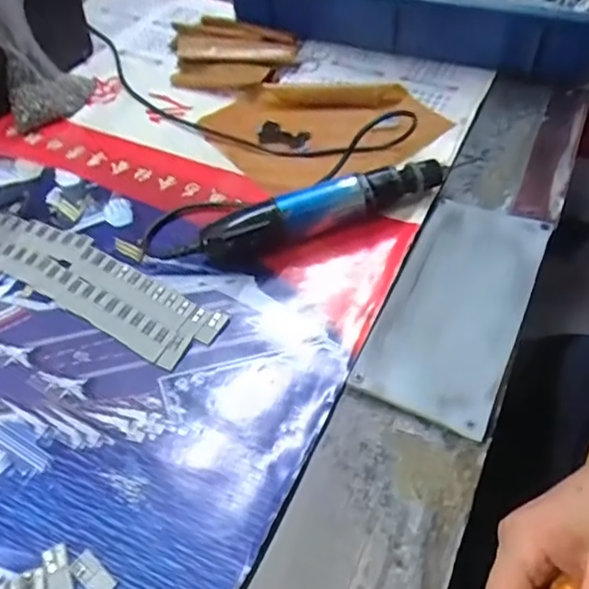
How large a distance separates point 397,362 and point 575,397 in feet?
0.936

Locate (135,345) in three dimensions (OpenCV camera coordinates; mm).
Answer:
(-120, 38, 426)

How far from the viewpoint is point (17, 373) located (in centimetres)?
42.2

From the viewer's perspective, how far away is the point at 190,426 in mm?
387

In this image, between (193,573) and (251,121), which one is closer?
(193,573)

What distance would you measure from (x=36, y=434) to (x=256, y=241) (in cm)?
20.9

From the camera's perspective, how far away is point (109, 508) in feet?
1.169

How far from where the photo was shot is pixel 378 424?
379 millimetres

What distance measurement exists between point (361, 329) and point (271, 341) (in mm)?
67

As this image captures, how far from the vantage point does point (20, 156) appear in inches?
22.78

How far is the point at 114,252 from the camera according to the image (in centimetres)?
48.4

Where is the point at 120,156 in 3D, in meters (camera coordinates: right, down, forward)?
(-0.176, -0.140, 0.573)

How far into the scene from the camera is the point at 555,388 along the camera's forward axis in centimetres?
57.9

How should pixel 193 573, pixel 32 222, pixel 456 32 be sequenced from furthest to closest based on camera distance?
pixel 456 32
pixel 32 222
pixel 193 573

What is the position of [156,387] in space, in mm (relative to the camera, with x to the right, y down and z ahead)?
(-99, 66, 405)

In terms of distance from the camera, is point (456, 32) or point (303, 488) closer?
point (303, 488)

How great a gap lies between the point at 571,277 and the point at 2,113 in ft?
3.453

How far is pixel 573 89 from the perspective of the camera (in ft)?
1.884

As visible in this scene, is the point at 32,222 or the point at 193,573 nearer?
the point at 193,573

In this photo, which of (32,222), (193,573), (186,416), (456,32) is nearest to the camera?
(193,573)

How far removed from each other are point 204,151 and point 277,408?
299mm

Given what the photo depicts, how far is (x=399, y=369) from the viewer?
391 millimetres

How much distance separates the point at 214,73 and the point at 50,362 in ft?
1.224
